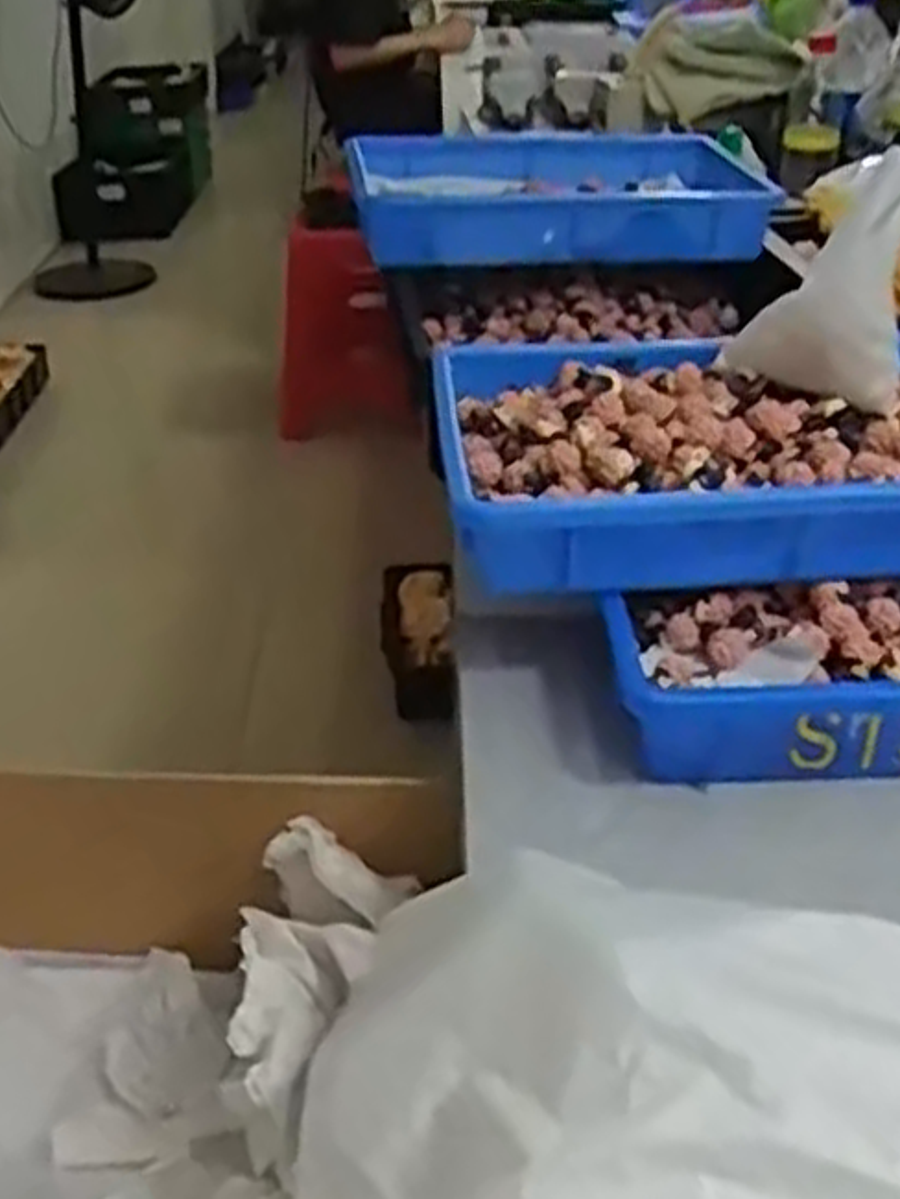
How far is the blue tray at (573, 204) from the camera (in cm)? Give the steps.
Edges: (356, 204), (785, 196)
Real size ≈ 42.0 cm
Apparent size = √((785 - 356)² + (204 - 196)²) = 429 px
Focal length ≈ 1280 px
Depth = focal length · real size / apparent size = 1280 · 42.0 / 429 = 125.3 cm
